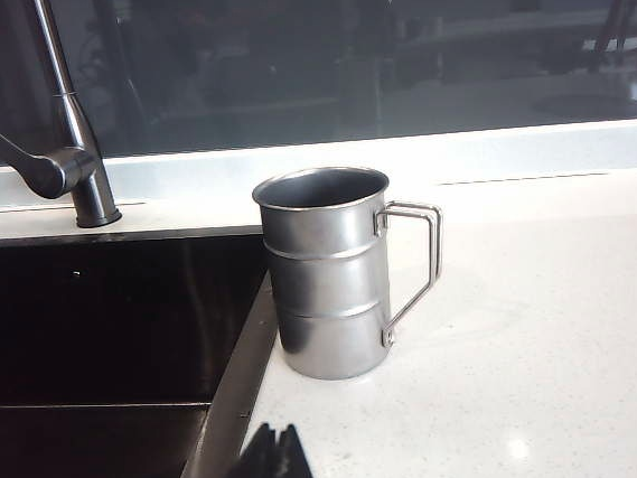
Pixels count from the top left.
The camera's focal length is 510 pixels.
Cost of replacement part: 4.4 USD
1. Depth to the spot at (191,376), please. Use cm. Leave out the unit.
56.8
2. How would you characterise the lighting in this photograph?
The lighting is bright, leaving parts of the pale surface looking washed out.
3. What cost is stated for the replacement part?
The stated cost of the replacement part is 4.4 USD.
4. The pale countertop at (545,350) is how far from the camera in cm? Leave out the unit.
29.8
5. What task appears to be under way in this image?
Possibly reaching for a metal mug.
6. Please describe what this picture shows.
A metal mug with a wire handle stands on a white speckled countertop beside a dark sink and tap, with the tip of a dark gripper visible at the lower edge.
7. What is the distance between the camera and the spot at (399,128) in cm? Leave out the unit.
60.0
